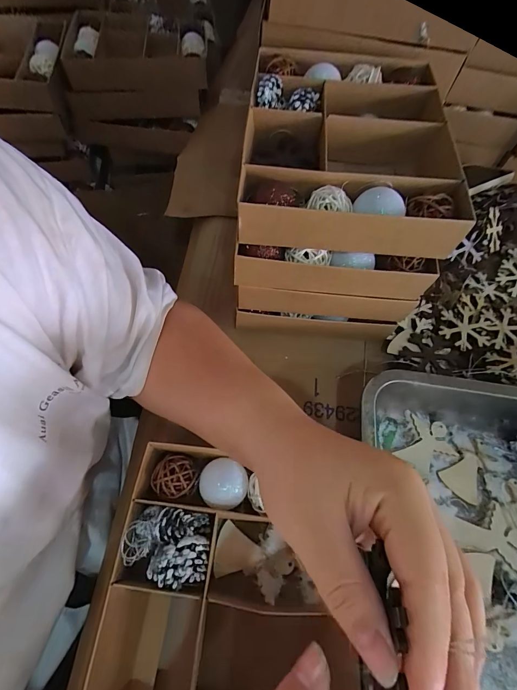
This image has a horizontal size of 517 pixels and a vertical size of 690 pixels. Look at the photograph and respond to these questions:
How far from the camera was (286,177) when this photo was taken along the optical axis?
0.828ft

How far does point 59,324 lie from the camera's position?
0.210 metres

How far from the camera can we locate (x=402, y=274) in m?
0.268

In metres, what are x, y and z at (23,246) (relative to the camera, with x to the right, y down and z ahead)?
(-0.118, -0.050, 0.172)

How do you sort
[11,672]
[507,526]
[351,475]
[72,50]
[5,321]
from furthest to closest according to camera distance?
[72,50] > [507,526] > [11,672] > [5,321] > [351,475]

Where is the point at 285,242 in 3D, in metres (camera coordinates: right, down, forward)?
(0.021, -0.078, 0.260)

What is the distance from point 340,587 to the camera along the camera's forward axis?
125mm

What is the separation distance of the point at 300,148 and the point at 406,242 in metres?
0.131

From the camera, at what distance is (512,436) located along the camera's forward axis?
1.076 ft

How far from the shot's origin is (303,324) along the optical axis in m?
0.342

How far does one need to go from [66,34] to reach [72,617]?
76.3 cm

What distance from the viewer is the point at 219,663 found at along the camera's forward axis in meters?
0.240

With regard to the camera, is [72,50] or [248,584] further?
[72,50]

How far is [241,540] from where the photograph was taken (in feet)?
0.879

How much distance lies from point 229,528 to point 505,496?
240 millimetres

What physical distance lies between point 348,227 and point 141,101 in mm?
494

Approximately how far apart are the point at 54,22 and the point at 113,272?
23.14 inches

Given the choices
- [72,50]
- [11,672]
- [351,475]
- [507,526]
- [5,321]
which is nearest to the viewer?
[351,475]

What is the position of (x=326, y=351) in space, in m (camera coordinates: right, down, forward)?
(0.071, 0.007, 0.359)

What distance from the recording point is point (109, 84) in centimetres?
52.1

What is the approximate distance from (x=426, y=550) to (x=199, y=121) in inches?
25.85

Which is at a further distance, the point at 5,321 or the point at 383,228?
the point at 383,228

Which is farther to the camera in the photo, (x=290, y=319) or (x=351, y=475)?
(x=290, y=319)
